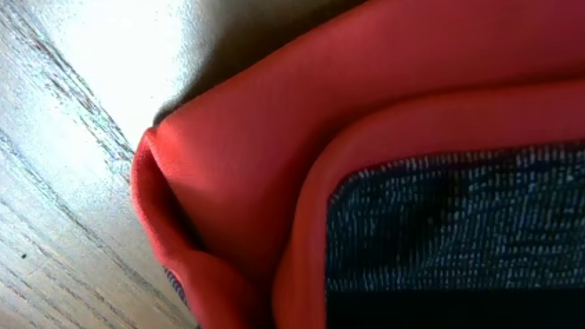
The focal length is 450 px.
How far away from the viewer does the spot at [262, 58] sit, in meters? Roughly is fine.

0.07 meters

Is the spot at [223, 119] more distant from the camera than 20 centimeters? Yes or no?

No

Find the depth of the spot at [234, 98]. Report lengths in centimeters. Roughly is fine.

7 centimeters

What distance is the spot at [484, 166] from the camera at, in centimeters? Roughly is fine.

8 centimeters

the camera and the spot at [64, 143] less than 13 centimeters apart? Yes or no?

Yes

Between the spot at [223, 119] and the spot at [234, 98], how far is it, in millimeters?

4 millimeters

